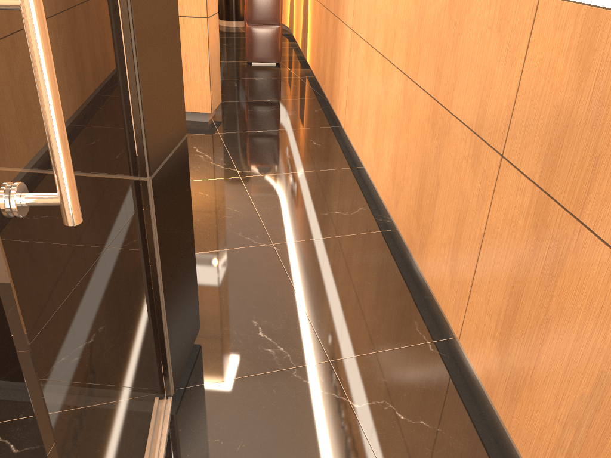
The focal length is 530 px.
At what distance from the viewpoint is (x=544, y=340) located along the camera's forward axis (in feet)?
5.24

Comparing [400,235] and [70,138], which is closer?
[70,138]

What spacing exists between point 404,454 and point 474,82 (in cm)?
140

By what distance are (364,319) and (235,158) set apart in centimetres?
216

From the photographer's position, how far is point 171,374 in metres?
1.93

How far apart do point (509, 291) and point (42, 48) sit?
1613 millimetres

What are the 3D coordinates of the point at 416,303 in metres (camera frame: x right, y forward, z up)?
(0.55, 2.63, -0.37)

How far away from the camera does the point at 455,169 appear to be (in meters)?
2.24

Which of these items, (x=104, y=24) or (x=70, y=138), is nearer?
(x=70, y=138)

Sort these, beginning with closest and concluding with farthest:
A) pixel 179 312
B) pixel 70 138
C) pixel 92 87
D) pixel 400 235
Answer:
pixel 70 138
pixel 92 87
pixel 179 312
pixel 400 235

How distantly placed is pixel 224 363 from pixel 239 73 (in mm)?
5317

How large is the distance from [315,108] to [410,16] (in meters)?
2.81

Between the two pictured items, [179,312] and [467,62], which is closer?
[179,312]

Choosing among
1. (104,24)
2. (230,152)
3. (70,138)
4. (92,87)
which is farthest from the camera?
(230,152)

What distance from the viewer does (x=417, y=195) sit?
2727 millimetres

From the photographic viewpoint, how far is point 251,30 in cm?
705

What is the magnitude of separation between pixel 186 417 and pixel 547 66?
1.69m

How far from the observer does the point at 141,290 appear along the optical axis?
1.54m

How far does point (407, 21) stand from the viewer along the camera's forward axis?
285 centimetres

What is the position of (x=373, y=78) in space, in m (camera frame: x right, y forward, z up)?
(0.46, 3.59, 1.02)

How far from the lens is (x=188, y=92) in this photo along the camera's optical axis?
4.83m

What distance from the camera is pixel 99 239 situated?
3.61 feet

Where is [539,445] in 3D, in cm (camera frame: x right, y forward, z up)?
(72, 163, -67)
